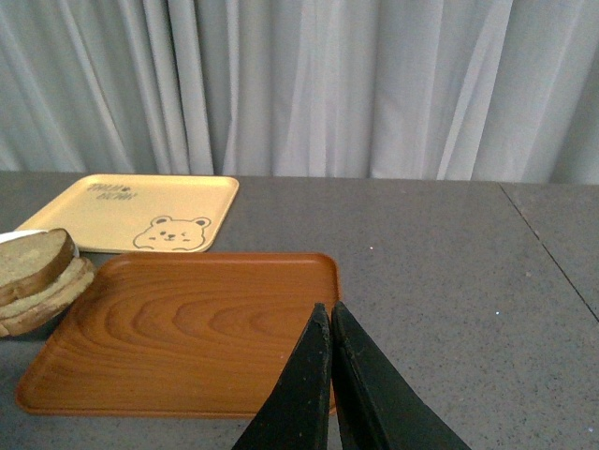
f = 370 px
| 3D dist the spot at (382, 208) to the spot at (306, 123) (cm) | 19.6 |
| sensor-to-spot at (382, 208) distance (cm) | 61.6 |
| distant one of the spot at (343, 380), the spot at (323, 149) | spot at (323, 149) |
